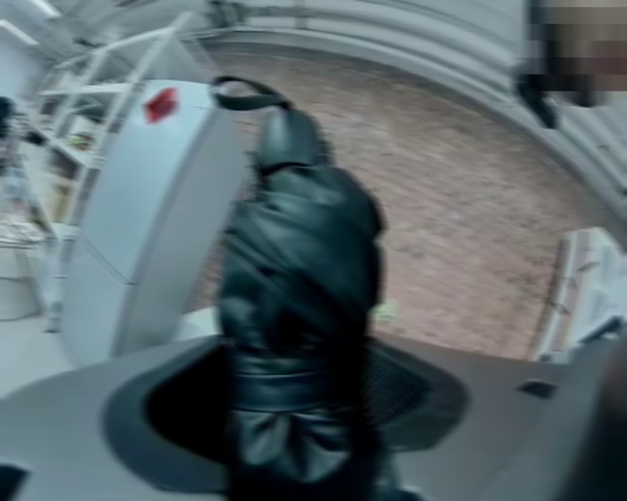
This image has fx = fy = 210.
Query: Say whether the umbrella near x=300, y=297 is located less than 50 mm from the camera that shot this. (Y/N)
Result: N
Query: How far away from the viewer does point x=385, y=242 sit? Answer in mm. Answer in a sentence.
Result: I'd say 1123 mm.
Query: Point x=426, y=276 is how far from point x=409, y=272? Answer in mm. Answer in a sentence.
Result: It comes to 98 mm.
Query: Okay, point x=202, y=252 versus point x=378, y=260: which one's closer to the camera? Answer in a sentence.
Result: The nearer one is point x=378, y=260.
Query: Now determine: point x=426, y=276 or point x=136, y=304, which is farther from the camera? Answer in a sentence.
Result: That's point x=426, y=276.
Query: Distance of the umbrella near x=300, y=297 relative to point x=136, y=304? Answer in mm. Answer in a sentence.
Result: My estimate is 970 mm.
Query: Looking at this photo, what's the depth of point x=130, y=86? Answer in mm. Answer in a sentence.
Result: The camera is 600 mm from point x=130, y=86.
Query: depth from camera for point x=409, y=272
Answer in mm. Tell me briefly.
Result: 1105 mm, roughly.
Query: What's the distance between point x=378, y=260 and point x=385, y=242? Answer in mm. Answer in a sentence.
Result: It's about 1079 mm.
